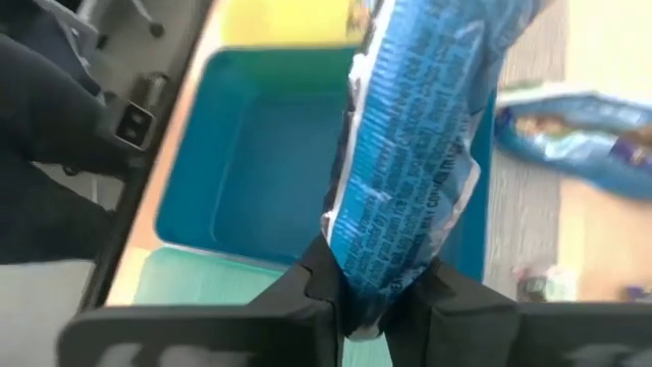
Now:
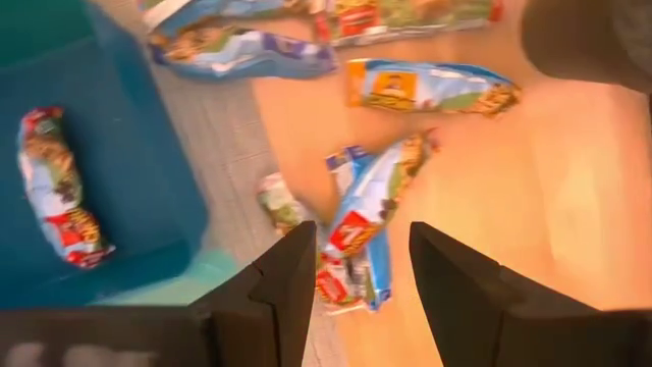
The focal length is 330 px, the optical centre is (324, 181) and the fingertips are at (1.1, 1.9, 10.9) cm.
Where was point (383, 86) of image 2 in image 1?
out of view
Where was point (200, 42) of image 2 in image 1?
[540, 127]
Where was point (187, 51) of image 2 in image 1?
[530, 128]
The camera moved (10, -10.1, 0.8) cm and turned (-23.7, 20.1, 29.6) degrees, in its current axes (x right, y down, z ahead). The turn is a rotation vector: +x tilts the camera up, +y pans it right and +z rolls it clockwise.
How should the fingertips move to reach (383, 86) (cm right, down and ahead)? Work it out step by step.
Same point in image 1: out of view, so can't triangulate
Depth ≈ 23.2 cm
Right of the camera = (x − centre x) × depth ÷ focal length = (383 − 324) × 23.2 ÷ 330 = 4.1 cm
Down from the camera = (y − centre y) × depth ÷ focal length = (86 − 181) × 23.2 ÷ 330 = -6.7 cm
From the fingertips = (right, down, depth) − fingertips = (4.1, -6.7, 23.2) − (1.1, 1.9, 10.9) = (3.0, -8.6, 12.3) cm
Is that point where the fingertips would close? no
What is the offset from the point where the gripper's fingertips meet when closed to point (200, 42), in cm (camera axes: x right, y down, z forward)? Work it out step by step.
Same point in image 1: (540, 127)
Lens distortion: small
Without the rotation = (540, 127) rotated by (23.7, -20.1, -29.6) degrees = (341, -94)
Parallax in x = 341 − 200 = 141 px
Pixels from centre = 341 − 324 = 17 px
Depth = (focal length × move right − pixels from centre × move ahead) ÷ parallax = (330 × 10 − 17 × 0.8) ÷ 141 = (3300 − 13.6) ÷ 141 = 3286.4 ÷ 141 = 23.3 cm
Right of the camera ≈ -8.9 cm
Down from the camera ≈ -9.9 cm
From the fingertips = (right, down, depth) − fingertips = (-8.9, -9.9, 23.3) − (1.1, 1.9, 10.9) = (-10.0, -11.8, 12.4) cm
Is that point where the fingertips would close? no
